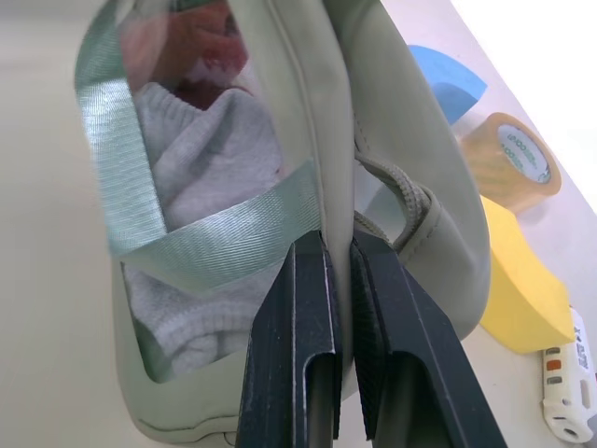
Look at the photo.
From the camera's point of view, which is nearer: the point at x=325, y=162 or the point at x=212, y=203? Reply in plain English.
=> In the comparison between the point at x=325, y=162 and the point at x=212, y=203, the closer to the camera is the point at x=325, y=162.
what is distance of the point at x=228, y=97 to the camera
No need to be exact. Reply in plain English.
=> The point at x=228, y=97 lies at roughly 0.16 m from the camera.
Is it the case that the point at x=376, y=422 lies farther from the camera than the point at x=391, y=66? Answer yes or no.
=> no
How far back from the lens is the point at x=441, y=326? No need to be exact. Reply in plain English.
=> From where the picture was taken, the point at x=441, y=326 is about 0.06 m away.
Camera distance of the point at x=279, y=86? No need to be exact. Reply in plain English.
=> The point at x=279, y=86 has a depth from the camera of 0.10 m.
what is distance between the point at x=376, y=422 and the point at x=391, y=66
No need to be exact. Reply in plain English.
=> Going straight from the point at x=376, y=422 to the point at x=391, y=66 covers 0.10 m.
